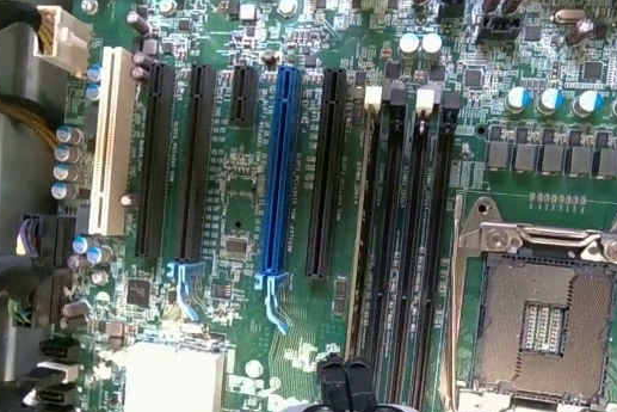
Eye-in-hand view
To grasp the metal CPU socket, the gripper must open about 0.049 metres.
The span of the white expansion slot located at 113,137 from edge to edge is 0.016 metres.
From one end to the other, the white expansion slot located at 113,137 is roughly 0.085 metres.
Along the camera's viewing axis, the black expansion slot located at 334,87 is 0.201 metres out.
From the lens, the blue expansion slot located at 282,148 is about 0.205 metres away.
